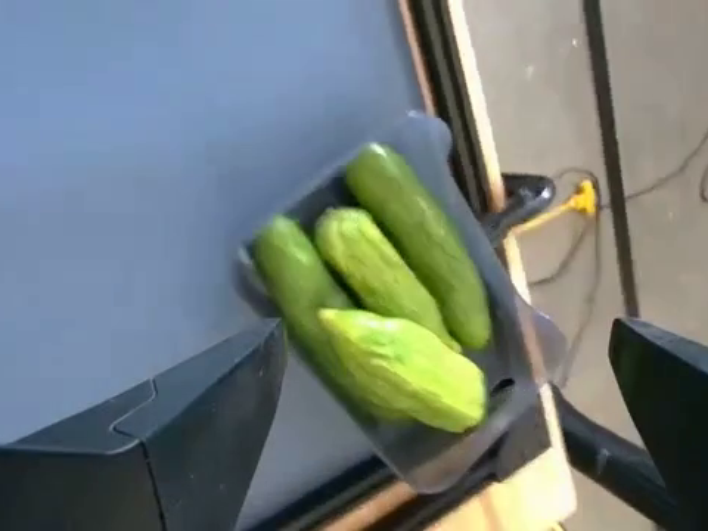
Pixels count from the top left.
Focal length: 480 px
Query: How far is the cucumber near 385,186 in front of your fingers, counting only the gripper's forward direction? Roughly is fine.
Result: 7 in
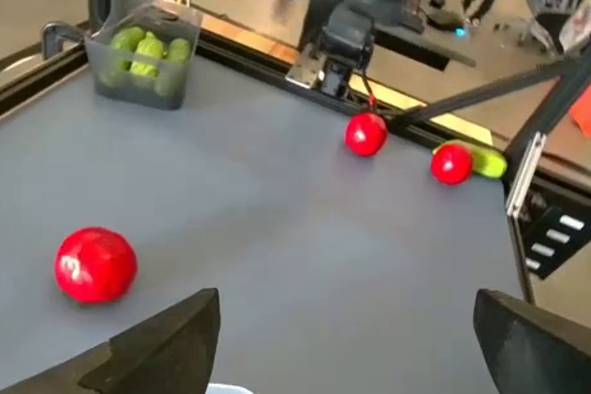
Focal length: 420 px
Query: How far is the red tomato near 96,260 in front of your fingers, counting only the gripper's forward direction? Roughly is fine.
Result: 9 in
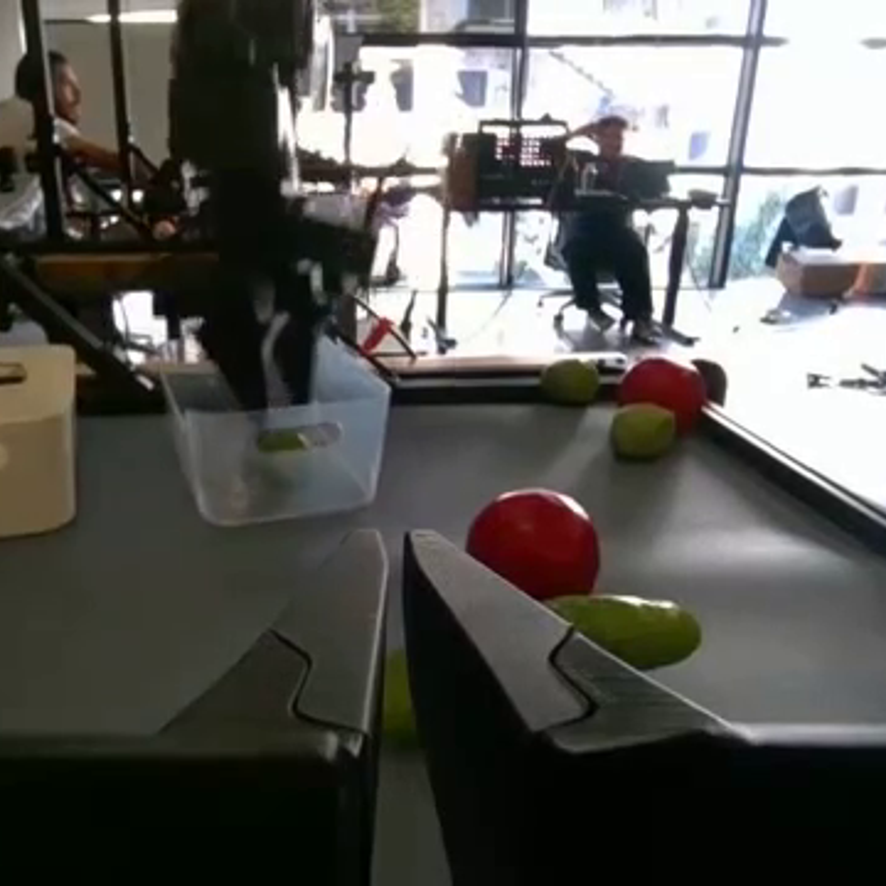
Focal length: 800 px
Query: How far is the red tomato near 530,532 in front of your fingers, counting only the gripper's forward direction? Roughly is fine.
Result: 11 in
